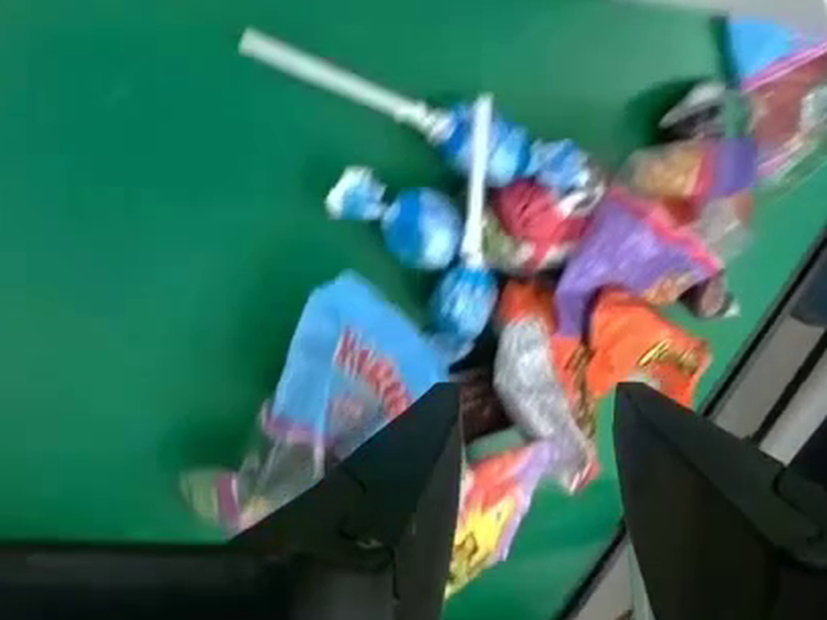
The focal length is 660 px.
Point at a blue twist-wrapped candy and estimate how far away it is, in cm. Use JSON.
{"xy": [419, 218], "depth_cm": 16.9}
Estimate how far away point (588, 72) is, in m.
0.20
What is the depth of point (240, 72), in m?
0.15
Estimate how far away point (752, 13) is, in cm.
13.9
